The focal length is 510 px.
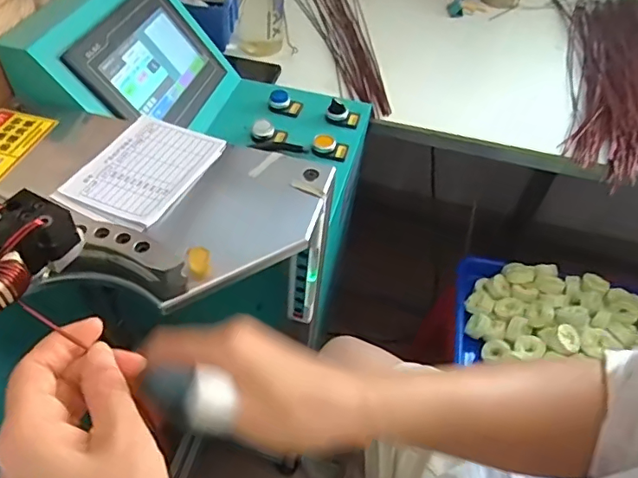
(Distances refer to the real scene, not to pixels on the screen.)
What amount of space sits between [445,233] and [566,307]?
0.838 m

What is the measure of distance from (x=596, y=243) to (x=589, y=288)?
76.7cm

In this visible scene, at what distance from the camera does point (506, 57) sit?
3.432 feet

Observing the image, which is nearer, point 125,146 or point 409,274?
point 125,146

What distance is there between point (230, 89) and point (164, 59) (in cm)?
11.9

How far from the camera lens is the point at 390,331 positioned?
1.311 metres

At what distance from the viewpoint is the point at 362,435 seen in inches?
11.30

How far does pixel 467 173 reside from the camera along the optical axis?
1370 mm

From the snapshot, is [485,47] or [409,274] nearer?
[485,47]

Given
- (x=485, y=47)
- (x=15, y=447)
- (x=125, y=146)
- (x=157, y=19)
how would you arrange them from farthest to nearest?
(x=485, y=47)
(x=157, y=19)
(x=125, y=146)
(x=15, y=447)

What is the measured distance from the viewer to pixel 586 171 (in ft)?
2.445

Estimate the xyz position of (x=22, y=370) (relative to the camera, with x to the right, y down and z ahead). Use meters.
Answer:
(-0.139, 0.062, 0.229)

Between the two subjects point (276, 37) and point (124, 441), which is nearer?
point (124, 441)

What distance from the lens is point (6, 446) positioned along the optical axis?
7.94 inches

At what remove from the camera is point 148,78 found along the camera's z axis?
0.611 meters

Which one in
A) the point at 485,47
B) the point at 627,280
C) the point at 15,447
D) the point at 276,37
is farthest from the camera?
the point at 627,280

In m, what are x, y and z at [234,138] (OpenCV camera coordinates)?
(-0.114, -0.132, 0.677)

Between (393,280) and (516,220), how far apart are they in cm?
42.3

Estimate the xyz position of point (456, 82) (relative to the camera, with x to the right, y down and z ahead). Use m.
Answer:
(0.291, -0.335, 1.144)

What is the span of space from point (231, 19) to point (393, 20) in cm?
34.5

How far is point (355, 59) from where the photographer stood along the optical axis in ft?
2.847

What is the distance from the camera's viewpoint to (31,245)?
0.254 meters

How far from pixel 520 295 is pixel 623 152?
23.3 centimetres
